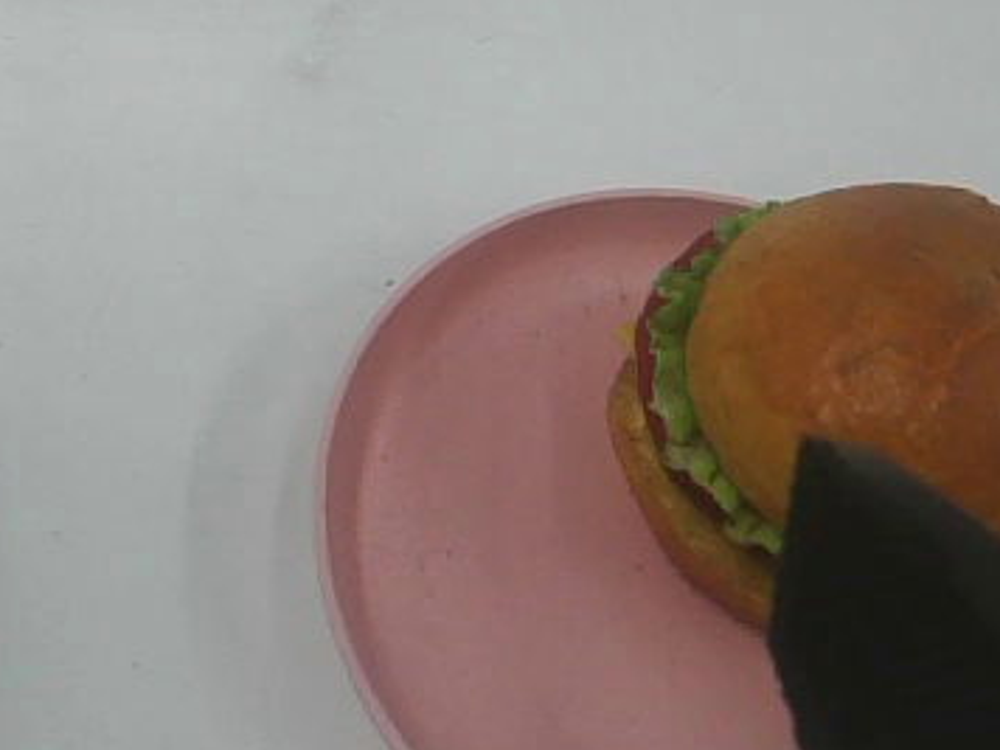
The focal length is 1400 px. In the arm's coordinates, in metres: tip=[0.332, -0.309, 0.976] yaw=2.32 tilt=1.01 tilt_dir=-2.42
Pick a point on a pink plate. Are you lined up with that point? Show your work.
Pink plate: pixel (464, 521)
Where the gripper would land if lowered vertically: below the image
Offset right in the image ≈ 0.039 m
Offset up in the image ≈ 0.110 m
Image right, in the arm's axes = (cos(yaw), sin(yaw)) = (cos(2.32), sin(2.32)) = (-0.681, 0.732)
Image up, in the arm's axes = (-sin(yaw), cos(yaw)) = (-0.732, -0.681)
Move = offset right × image right + offset up × image up = 0.039 × (-0.681, 0.732) + 0.110 × (-0.732, -0.681) = (-0.107, -0.046) m
New position = tip + move = (0.332, -0.309) + (-0.107, -0.046) = (0.225, -0.355) m
Distance to move = √((-0.107)² + (-0.046)²) = 0.116 m
Lined up (within 0.02 m)? 0.116 ≥ 0.02, so no
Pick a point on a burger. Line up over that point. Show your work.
Burger: pixel (880, 383)
Where the gripper would land if lowered vertically: below the image
Offset right in the image ≈ 0.118 m
Offset up in the image ≈ 0.099 m
Image right, in the arm's axes = (cos(yaw), sin(yaw)) = (cos(2.32), sin(2.32)) = (-0.681, 0.732)
Image up, in the arm's axes = (-sin(yaw), cos(yaw)) = (-0.732, -0.681)
Move = offset right × image right + offset up × image up = 0.118 × (-0.681, 0.732) + 0.099 × (-0.732, -0.681) = (-0.153, 0.019) m
New position = tip + move = (0.332, -0.309) + (-0.153, 0.019) = (0.179, -0.290) m
Distance to move = √((-0.153)² + 0.019²) = 0.154 m
Already lined up (within 0.02 m)? 0.154 ≥ 0.02, so no
